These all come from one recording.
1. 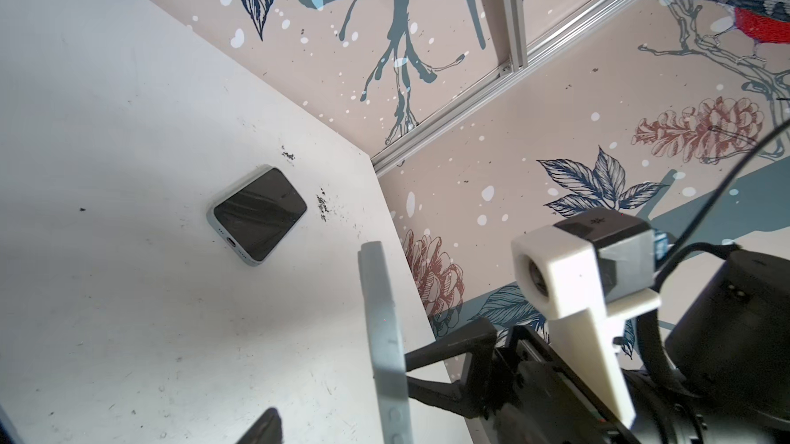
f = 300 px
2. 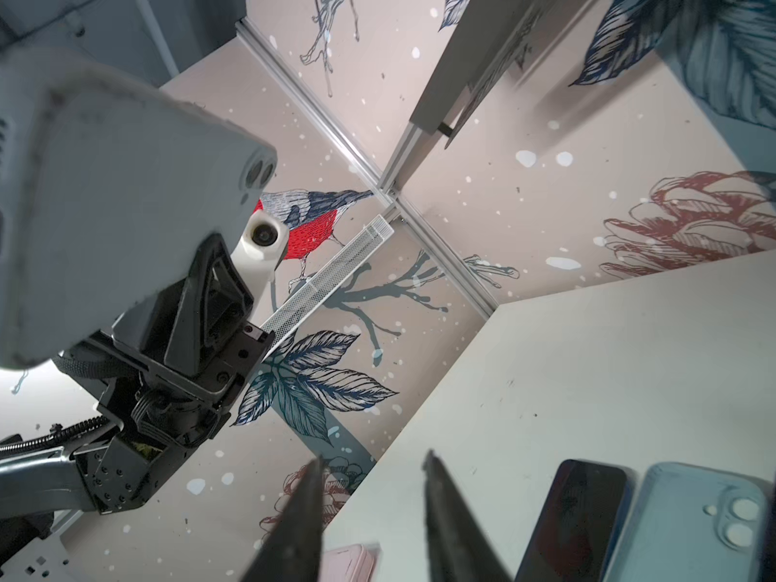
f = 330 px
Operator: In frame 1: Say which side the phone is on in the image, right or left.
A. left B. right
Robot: A
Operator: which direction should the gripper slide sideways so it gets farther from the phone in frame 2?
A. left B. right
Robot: A
